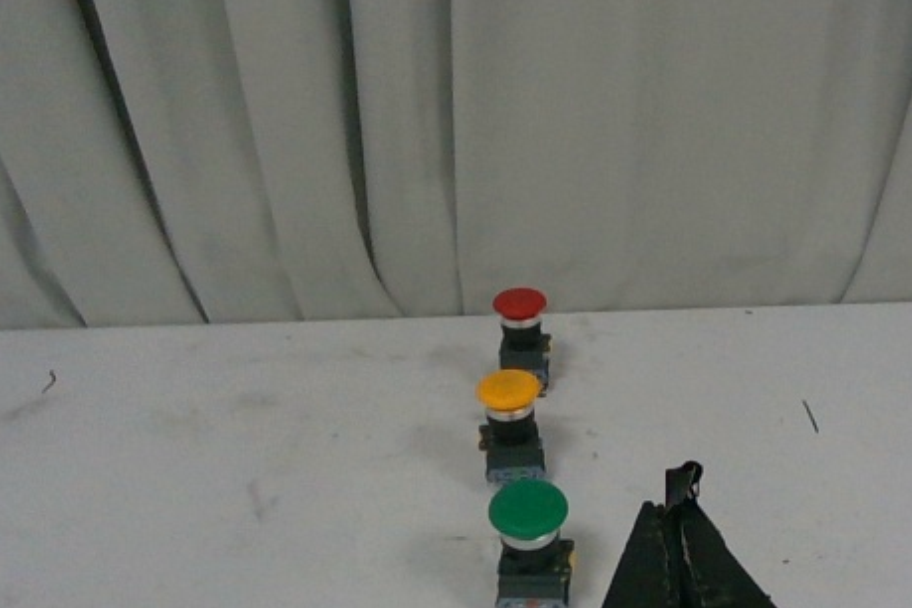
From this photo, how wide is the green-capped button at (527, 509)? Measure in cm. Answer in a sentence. To fit around the green-capped button at (527, 509), the fingers should spread 3.7 cm.
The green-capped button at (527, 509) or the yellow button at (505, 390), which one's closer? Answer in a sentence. Comparing the yellow button at (505, 390) with the green-capped button at (527, 509), the nearer to the camera is the green-capped button.
